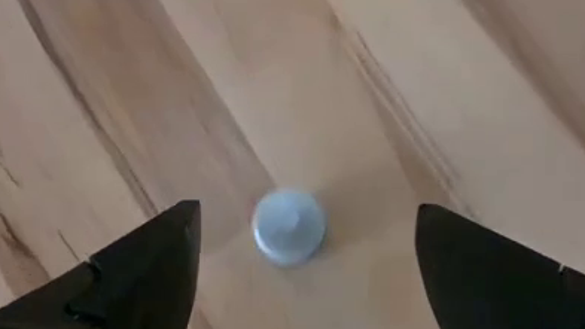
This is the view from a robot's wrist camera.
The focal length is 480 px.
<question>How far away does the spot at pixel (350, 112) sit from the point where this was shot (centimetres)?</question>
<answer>About 16.1 cm.</answer>
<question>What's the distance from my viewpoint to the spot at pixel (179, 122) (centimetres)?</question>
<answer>About 16.0 cm.</answer>
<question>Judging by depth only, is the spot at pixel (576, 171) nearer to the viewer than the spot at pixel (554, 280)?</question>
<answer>No.</answer>
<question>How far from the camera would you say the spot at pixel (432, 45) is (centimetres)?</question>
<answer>About 16.4 cm.</answer>
